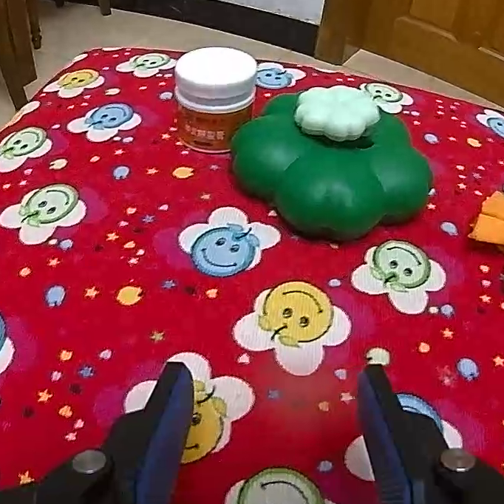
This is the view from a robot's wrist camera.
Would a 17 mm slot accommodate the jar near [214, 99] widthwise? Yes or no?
No.

